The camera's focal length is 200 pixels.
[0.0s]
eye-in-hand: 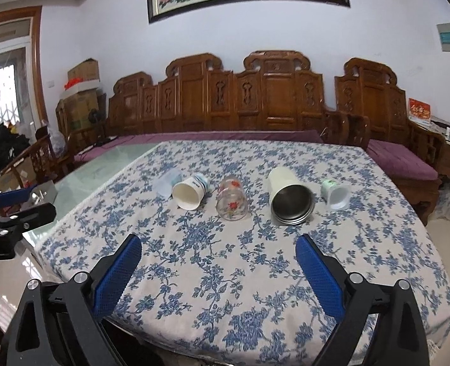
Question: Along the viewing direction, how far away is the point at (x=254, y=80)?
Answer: 135.9 cm

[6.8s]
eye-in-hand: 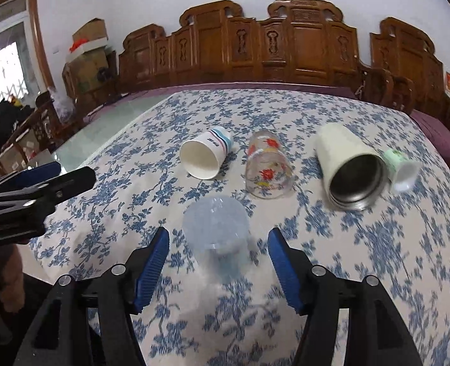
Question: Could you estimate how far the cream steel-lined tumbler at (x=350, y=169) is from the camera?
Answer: 23.2 cm

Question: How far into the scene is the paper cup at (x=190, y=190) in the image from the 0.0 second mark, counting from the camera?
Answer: 43.3 cm

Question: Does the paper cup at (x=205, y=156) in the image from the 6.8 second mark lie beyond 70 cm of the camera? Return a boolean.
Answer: false

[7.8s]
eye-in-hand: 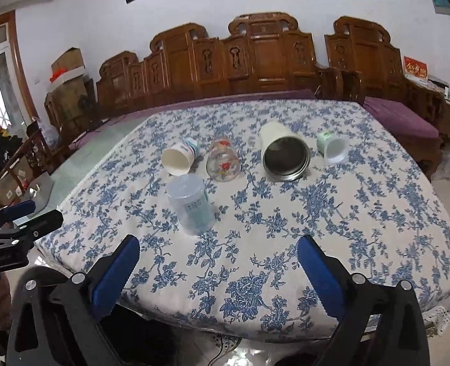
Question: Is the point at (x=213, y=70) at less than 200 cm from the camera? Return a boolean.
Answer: true

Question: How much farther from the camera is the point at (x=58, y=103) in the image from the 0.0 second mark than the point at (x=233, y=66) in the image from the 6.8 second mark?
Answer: 19.6 cm

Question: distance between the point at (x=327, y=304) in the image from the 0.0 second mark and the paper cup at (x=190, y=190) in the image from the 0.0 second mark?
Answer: 38.8 cm

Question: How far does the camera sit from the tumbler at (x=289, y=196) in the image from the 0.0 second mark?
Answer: 38.6 cm

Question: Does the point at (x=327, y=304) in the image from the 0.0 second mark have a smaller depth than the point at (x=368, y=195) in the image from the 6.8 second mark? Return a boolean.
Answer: true

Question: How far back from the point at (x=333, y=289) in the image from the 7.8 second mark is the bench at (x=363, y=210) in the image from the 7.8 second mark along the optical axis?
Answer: 20.1 cm

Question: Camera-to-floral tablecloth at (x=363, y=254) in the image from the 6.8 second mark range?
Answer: 18.0 cm

